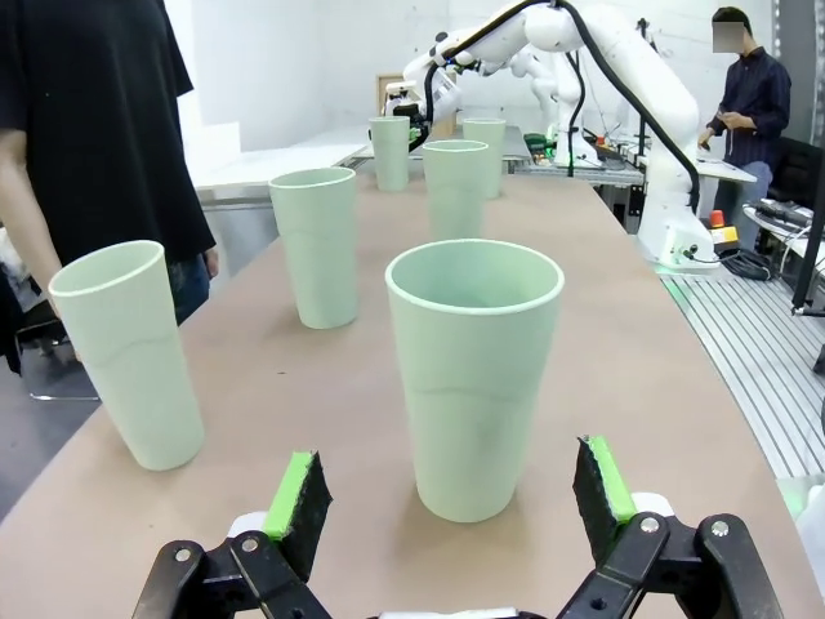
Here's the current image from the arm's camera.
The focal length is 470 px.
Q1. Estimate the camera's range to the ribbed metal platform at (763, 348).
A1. 66.0 centimeters

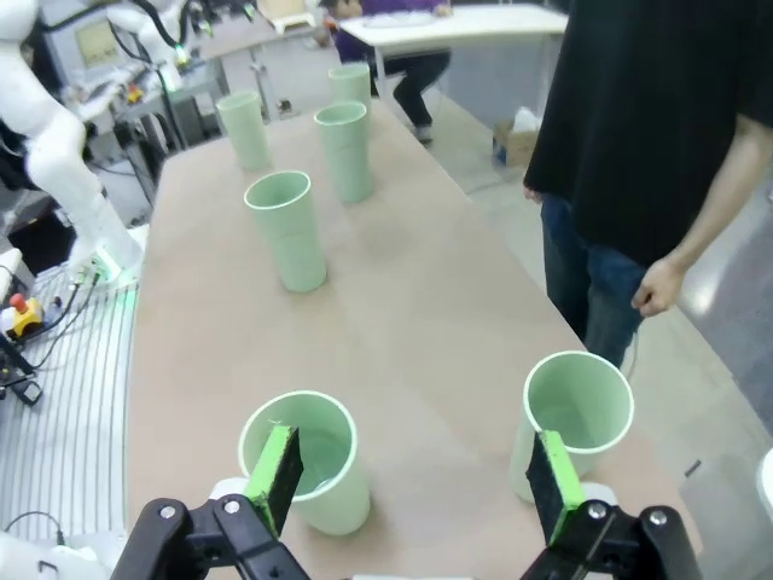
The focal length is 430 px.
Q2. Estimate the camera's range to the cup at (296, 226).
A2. 53.8 centimeters

